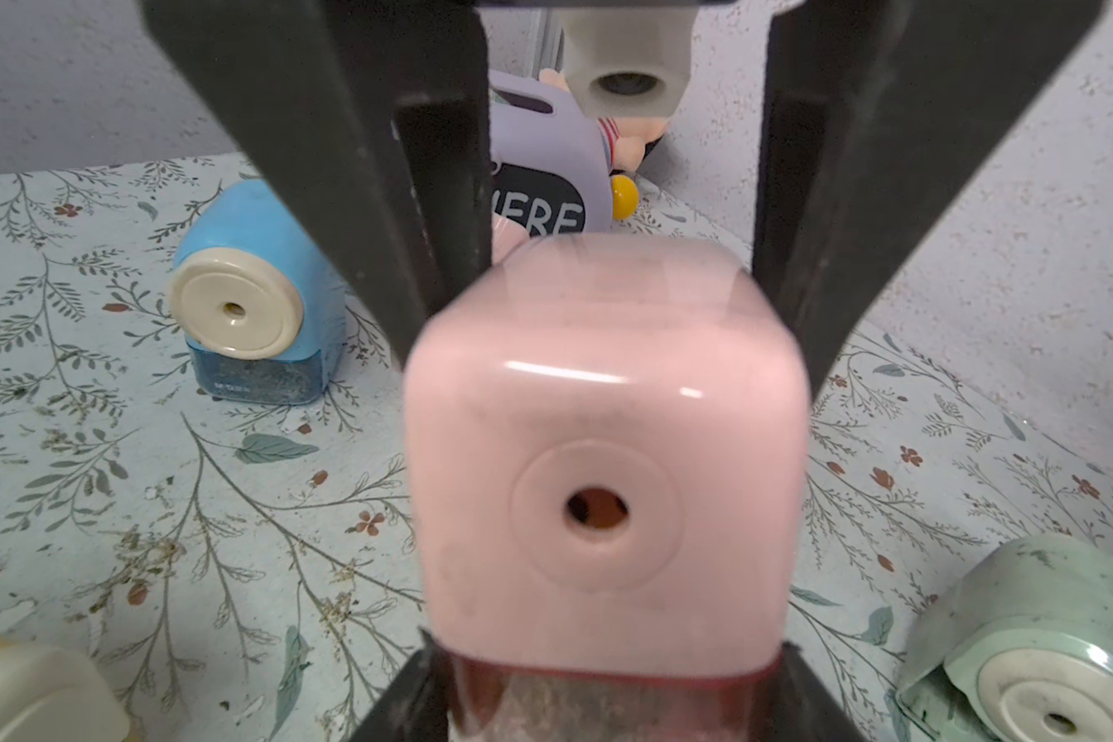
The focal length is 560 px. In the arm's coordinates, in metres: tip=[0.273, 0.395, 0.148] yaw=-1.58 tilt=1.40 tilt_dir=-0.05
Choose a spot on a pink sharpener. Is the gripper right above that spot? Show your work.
Pink sharpener: at (609, 391)
Where the gripper would land: (608, 687)
Gap right in the picture ~ -0.012 m
Gap up in the picture ~ 0.006 m
Picture right, in the arm's axes = (cos(yaw), sin(yaw)) = (cos(-1.58), sin(-1.58)) = (-0.009, -1.000)
Picture up, in the arm's axes = (-sin(yaw), cos(yaw)) = (1.000, -0.009)
Move = gap right * picture right + gap up * picture up = -0.012 * (-0.009, -1.000) + 0.006 * (1.000, -0.009) = (0.006, 0.012) m
Target = tip + move = (0.273, 0.395) + (0.006, 0.012) = (0.279, 0.407) m
Distance to move = sqrt(0.006**2 + 0.012**2) = 0.013 m
Lined up (within 0.02 m)? 0.013 < 0.02, so yes
